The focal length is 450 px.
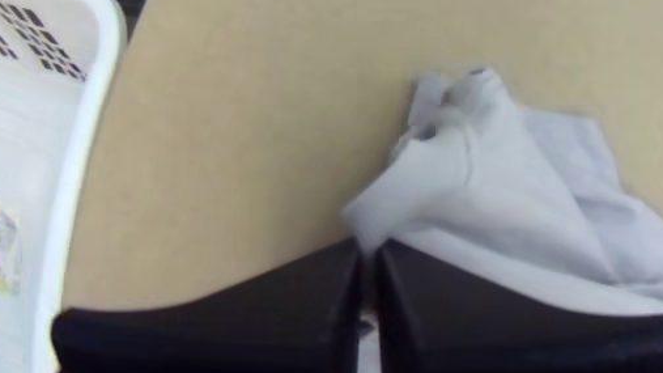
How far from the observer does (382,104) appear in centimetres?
28.7

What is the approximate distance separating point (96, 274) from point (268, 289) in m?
0.25

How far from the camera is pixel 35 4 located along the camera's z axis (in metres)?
0.28

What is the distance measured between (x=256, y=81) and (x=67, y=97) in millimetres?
331

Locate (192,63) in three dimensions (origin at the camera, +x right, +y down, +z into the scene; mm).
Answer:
(-90, -77, 274)

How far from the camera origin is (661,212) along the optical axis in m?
0.32

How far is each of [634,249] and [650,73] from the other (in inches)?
6.25

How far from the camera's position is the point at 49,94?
46.4 centimetres

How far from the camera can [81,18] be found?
0.930 ft

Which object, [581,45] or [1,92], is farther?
[1,92]

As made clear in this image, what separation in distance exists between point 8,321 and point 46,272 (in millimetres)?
324

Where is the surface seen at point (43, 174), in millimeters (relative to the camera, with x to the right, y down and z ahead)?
(-352, -4, 472)

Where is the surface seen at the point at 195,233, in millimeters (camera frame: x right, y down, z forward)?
(-85, 31, 273)

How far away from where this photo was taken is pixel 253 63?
27.8cm

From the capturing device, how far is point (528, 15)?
30.2 centimetres

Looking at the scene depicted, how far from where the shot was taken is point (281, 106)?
11.03 inches

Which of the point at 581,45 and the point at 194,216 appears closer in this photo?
the point at 194,216

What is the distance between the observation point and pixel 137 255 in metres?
0.27

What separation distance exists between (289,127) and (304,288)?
0.22m

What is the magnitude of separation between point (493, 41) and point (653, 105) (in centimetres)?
16.9

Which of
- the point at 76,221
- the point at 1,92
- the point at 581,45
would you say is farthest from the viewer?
the point at 1,92

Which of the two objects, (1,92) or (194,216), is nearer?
(194,216)

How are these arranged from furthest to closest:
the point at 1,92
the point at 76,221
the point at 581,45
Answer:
the point at 1,92, the point at 581,45, the point at 76,221
